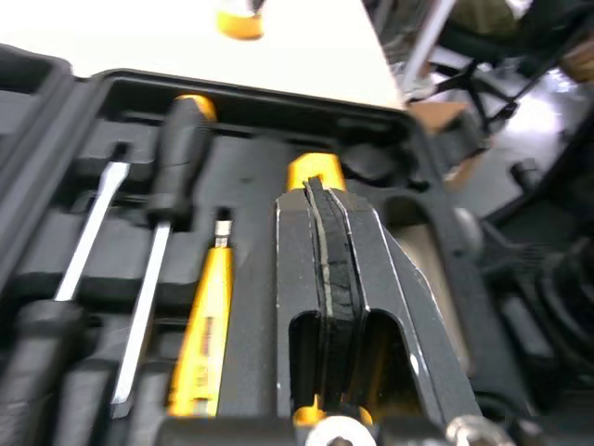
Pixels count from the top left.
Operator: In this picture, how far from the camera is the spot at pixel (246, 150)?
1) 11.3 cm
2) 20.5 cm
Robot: 2
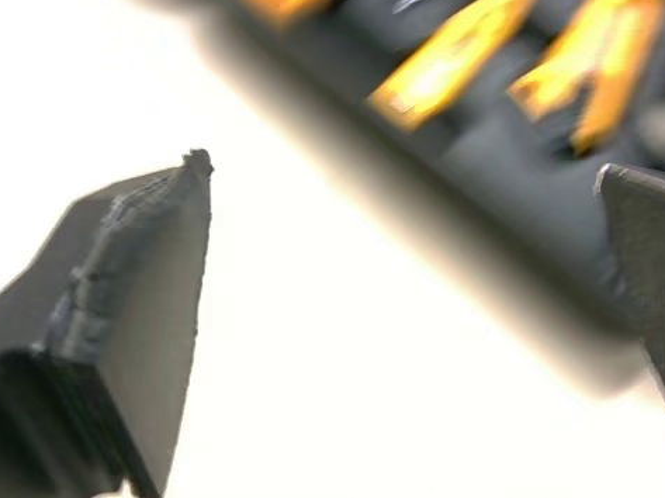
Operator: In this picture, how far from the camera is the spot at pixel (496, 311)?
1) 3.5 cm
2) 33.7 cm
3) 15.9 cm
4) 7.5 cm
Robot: 3
